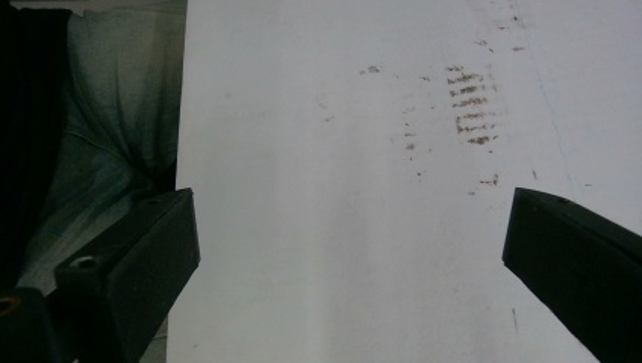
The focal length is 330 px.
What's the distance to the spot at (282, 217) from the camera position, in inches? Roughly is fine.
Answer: 10 in
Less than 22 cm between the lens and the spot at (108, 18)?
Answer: nope
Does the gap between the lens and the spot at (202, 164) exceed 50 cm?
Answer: nope
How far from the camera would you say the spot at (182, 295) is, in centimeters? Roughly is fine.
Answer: 23 cm
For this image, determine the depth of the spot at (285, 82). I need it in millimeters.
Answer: 276 mm
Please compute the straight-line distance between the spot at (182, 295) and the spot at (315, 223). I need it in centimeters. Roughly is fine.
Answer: 11 cm
